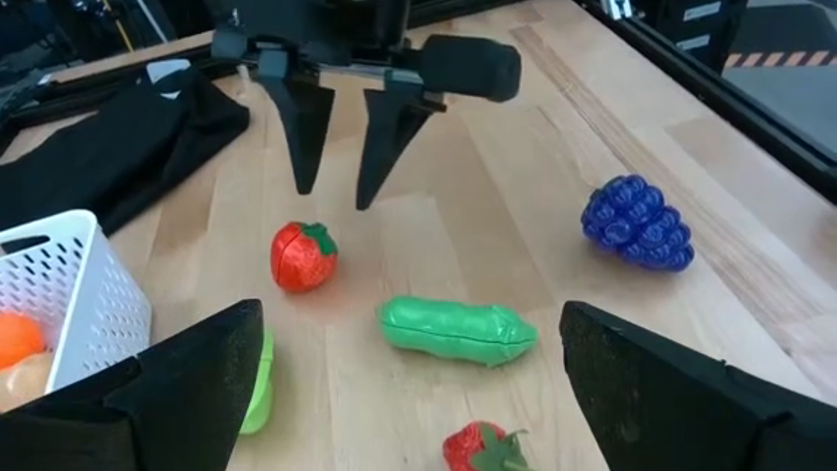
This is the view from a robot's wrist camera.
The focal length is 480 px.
1. Approach-axis distance from fingertips to the large strawberry @ (302,245), please. In millimeters, please.
191 mm.
2. Approach-axis distance from fingertips to the green pod, please. In millimeters, please.
125 mm.
3. My fingers vs the green pod: how far apart, left to right? In millimeters, please.
47 mm right.
4. Quick one: in the hand's frame, is the green pod up or down from the tool line, and how far? In millimeters, please.
77 mm down.
5. Relative to my gripper, is the large strawberry @ (302,245) on the left or the right?
Left.
